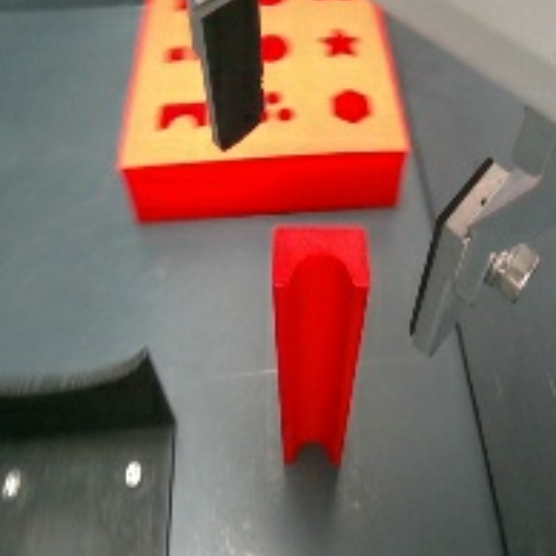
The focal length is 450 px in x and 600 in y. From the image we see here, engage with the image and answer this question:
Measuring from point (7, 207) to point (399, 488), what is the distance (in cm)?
37.6

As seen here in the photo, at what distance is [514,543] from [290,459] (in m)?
0.141

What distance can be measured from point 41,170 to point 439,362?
37.8 cm

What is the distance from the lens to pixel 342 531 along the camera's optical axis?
272 millimetres

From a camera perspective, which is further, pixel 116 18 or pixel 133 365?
pixel 116 18

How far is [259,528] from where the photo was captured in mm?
276

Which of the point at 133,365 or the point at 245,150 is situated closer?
the point at 133,365

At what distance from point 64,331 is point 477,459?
0.308 meters

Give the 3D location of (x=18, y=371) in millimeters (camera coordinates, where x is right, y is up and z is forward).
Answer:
(-189, -51, 335)

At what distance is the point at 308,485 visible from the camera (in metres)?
0.287

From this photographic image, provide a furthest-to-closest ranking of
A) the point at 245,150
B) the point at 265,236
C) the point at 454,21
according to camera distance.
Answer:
the point at 265,236 > the point at 245,150 > the point at 454,21

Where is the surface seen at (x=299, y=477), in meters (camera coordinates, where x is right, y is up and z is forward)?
(0.014, -0.098, 0.290)

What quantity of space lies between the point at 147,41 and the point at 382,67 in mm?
221

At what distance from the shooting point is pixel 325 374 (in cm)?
23.9

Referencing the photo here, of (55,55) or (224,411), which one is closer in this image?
(224,411)

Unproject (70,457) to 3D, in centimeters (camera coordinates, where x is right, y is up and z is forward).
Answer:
(-13.5, -8.8, 29.5)

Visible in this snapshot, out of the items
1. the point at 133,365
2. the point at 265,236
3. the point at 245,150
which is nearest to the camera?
the point at 133,365

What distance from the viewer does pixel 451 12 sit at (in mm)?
72

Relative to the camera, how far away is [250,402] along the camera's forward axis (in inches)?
12.41

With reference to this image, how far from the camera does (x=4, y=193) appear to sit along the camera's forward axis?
0.420 meters

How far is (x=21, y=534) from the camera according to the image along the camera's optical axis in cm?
27.4

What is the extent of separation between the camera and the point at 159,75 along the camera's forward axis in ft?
1.343

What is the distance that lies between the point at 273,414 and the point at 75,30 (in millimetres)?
436
